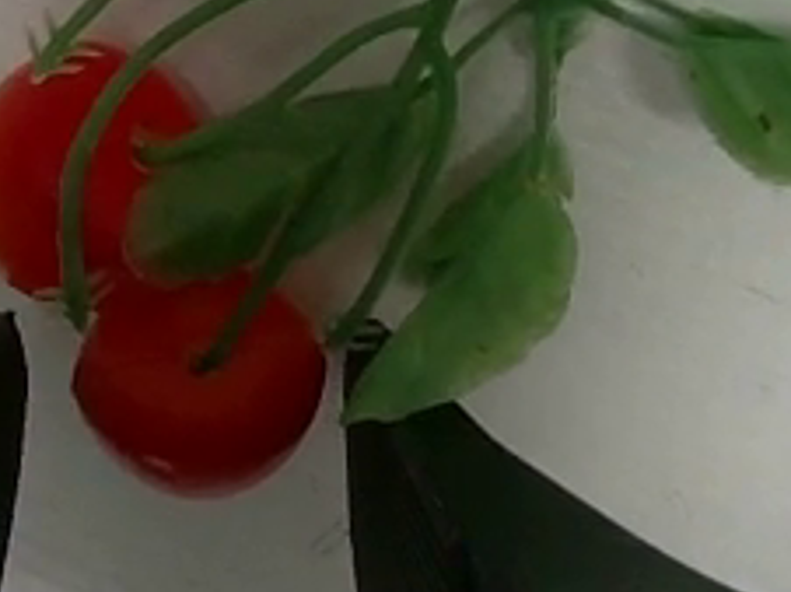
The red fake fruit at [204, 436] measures 0.9 in across.
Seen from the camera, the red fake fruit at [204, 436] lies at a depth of 5.2 in.
